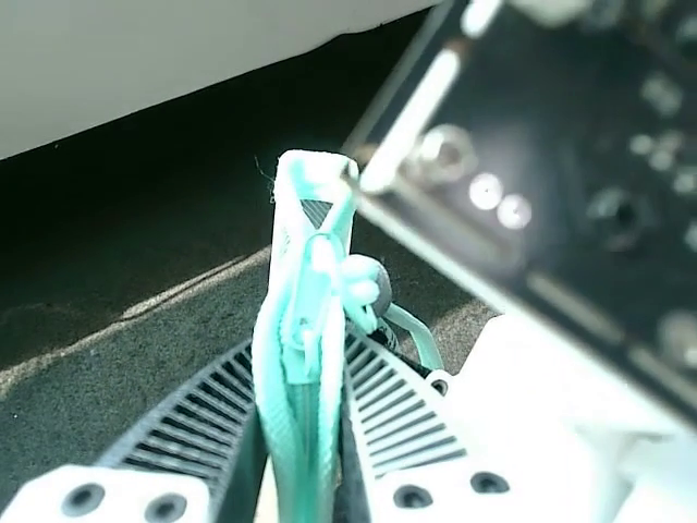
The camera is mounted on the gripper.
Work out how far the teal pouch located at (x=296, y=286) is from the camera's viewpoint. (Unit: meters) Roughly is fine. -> Looks like 0.11 m.
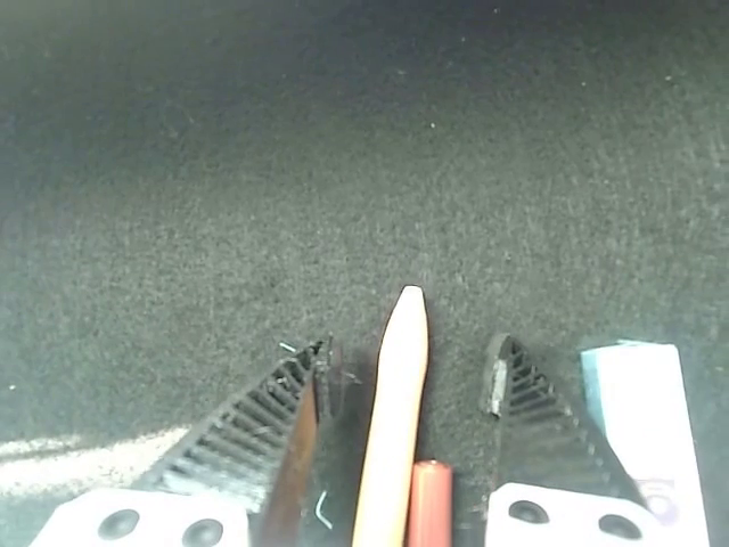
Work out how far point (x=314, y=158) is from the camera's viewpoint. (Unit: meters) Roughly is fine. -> Looks like 0.16 m.
